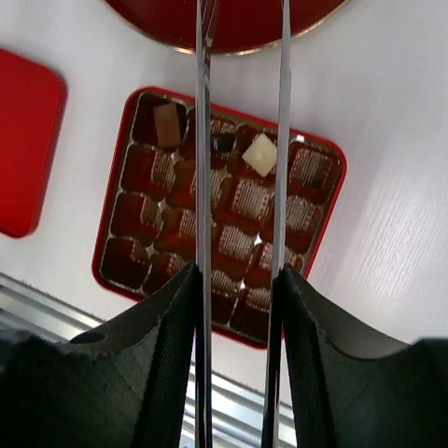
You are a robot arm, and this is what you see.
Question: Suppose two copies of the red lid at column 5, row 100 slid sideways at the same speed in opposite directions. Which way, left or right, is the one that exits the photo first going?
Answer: left

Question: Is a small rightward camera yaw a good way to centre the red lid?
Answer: no

